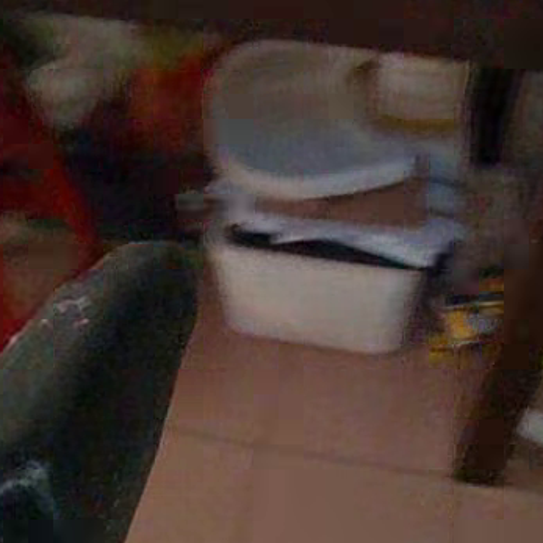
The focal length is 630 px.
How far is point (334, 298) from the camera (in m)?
0.900
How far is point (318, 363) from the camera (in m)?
0.968
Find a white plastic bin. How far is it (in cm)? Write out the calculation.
Pixel: (279, 294)
Endpoints: (217, 276), (409, 319)
Span in pixels = sqrt((409 - 217)**2 + (319 - 276)**2) = 197 px
Actual span ~ 28.6 cm
Depth = focal length * actual span / span in pixels = 630 * 28.6 / 197 = 91.5 cm
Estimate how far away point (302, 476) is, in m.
0.845
